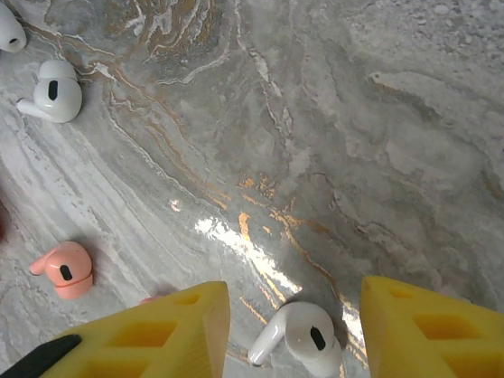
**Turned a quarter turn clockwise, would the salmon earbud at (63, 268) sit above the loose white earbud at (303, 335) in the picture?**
yes

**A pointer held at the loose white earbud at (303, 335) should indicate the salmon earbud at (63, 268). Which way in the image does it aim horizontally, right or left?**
left

